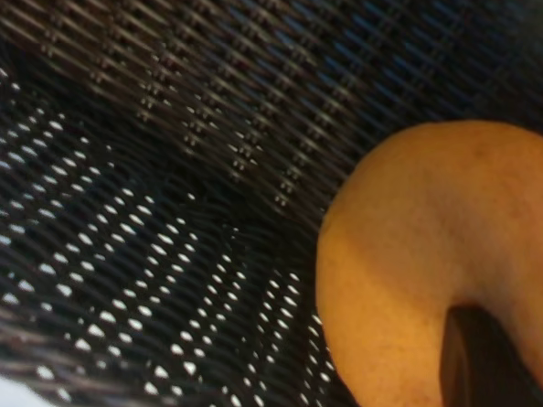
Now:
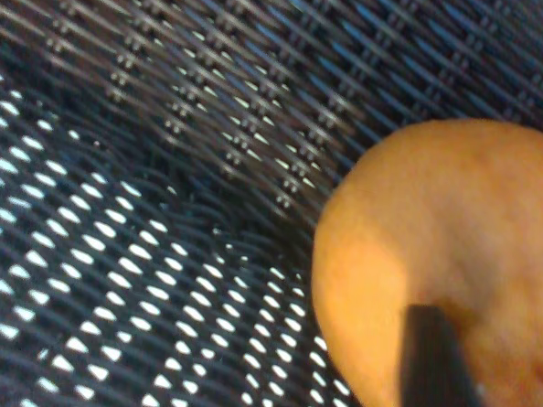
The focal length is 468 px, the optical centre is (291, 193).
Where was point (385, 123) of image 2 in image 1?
[362, 134]
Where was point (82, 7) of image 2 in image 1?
[120, 48]
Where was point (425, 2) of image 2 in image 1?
[390, 38]
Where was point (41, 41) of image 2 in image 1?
[87, 75]
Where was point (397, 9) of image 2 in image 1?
[368, 44]
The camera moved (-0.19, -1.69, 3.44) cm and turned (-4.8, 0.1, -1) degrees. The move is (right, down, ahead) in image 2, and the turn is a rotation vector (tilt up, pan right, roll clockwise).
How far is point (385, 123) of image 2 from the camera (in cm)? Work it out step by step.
Same point in image 1: (362, 134)
Lens distortion: small
Corrected for the turn = (362, 134) rotated by (4.8, -0.1, 1) degrees = (364, 95)
Shift in y = 95 − 123 = -28 px
Pixels from centre = 95 − 193 = -98 px
Depth = (focal length × move down − pixels from centre × move ahead) / shift = (468 × (-1.69) − (-98) × 3.44) / (-28) = (-790.92 − (-337.12)) / (-28) = -453.8 / (-28) = 16.2 cm
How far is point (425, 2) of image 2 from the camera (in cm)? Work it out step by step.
Same point in image 1: (390, 38)
Lens distortion: small
Corrected for the turn = (390, 38) rotated by (4.8, -0.1, 1) degrees = (395, -5)
Shift in x = 395 − 425 = -30 px
Pixels from centre = 395 − 291 = 104 px
Depth = (focal length × move right − pixels from centre × move ahead) / shift = (468 × (-0.19) − 104 × 3.44) / (-30) = (-88.92 − 357.76) / (-30) = -446.68 / (-30) = 14.9 cm
